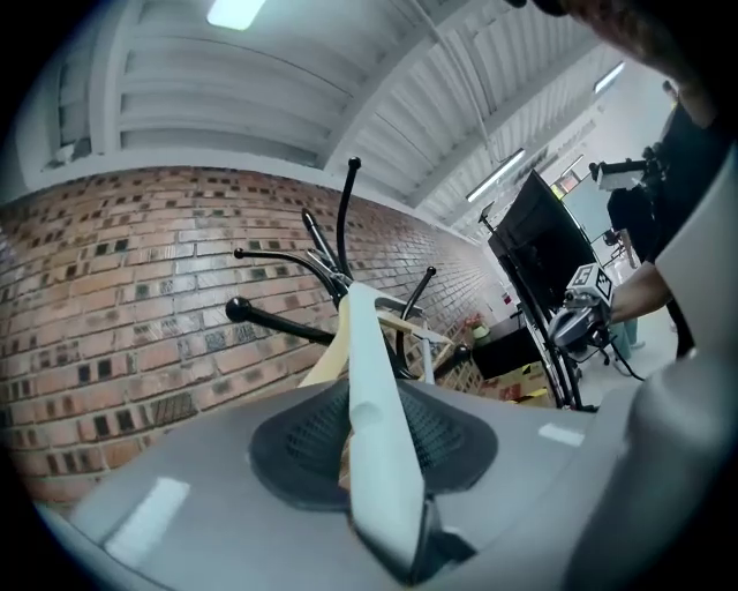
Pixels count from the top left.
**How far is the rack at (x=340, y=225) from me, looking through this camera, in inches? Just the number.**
11.4

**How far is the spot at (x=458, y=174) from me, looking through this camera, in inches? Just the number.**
89.4

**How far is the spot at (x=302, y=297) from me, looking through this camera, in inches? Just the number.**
22.0

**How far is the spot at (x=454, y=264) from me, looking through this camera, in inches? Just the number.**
77.6

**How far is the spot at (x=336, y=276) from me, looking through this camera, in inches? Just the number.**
11.6

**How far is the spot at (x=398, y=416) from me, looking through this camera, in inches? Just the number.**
3.5

